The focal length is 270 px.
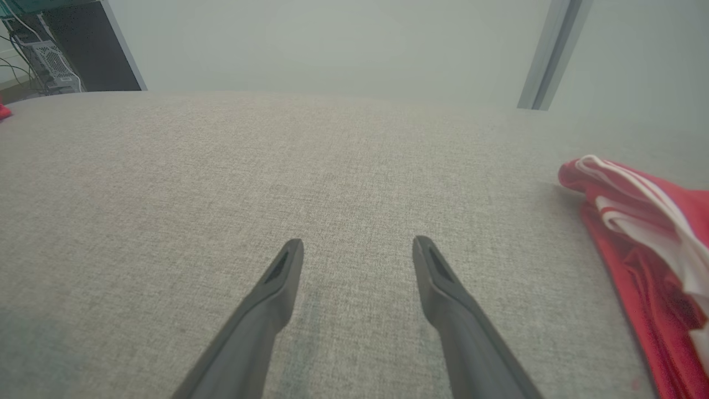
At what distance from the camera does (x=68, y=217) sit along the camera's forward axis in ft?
0.538

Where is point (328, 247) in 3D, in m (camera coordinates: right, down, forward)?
(-0.013, 0.013, 0.141)

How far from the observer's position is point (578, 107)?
55.6cm

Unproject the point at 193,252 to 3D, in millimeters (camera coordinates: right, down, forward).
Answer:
(-83, 16, 141)

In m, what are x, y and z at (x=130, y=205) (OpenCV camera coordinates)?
(-0.141, -0.011, 0.170)

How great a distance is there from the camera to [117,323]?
0.380 feet

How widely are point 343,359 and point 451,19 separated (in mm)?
627

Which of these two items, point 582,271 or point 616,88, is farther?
point 616,88

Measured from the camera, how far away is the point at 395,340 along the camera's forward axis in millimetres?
108

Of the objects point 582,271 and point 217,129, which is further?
point 217,129

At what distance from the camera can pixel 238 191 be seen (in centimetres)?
17.6

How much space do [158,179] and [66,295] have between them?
9.1 cm

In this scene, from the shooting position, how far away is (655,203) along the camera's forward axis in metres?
0.110

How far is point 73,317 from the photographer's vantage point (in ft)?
0.387

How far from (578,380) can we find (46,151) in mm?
405

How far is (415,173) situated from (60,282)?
208 millimetres

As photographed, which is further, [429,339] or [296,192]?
[296,192]

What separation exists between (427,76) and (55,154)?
60.6 centimetres

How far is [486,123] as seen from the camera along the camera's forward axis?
26.5 cm

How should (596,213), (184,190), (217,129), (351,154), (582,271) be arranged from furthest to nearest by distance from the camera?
(217,129), (351,154), (184,190), (596,213), (582,271)

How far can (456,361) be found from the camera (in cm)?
6.7

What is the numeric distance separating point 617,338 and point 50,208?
31.8 centimetres

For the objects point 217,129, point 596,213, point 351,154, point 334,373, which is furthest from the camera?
point 217,129
